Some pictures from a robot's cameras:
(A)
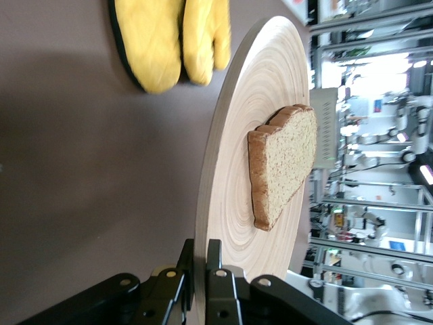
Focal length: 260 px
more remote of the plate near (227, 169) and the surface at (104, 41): The surface at (104, 41).
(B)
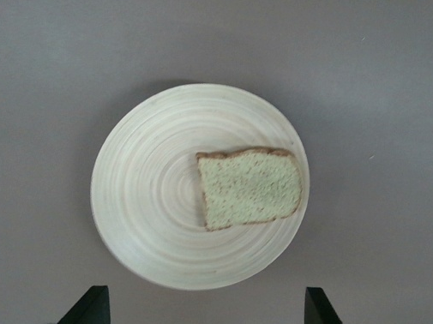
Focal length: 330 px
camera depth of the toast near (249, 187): 18.7 in.
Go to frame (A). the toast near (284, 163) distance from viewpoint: 10.8 in.
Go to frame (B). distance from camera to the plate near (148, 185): 18.6 in.
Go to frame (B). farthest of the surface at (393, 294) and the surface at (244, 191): The surface at (393, 294).
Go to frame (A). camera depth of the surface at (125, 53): 10.5 in.
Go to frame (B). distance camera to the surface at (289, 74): 18.8 in.
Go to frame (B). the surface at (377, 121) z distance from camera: 20.4 in.
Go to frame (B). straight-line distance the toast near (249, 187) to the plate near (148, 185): 5.6 in.
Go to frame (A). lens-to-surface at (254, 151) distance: 9.4 in.
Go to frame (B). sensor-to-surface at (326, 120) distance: 19.9 in.
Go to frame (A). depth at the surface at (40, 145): 8.0 in.
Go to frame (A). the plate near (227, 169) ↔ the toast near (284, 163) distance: 3.5 in.
